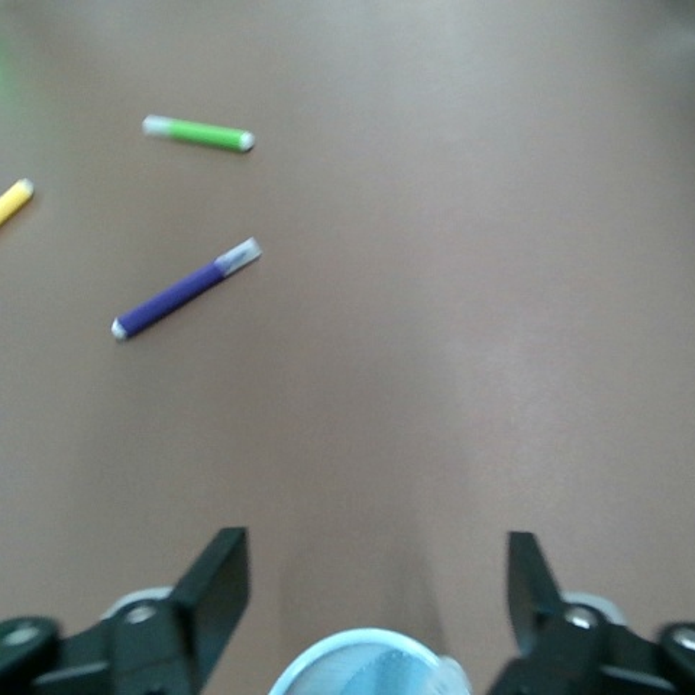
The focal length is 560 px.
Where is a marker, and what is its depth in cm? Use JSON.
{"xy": [133, 322], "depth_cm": 44.1}
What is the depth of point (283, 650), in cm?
31.5
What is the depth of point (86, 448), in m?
0.401
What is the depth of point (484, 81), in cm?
55.4
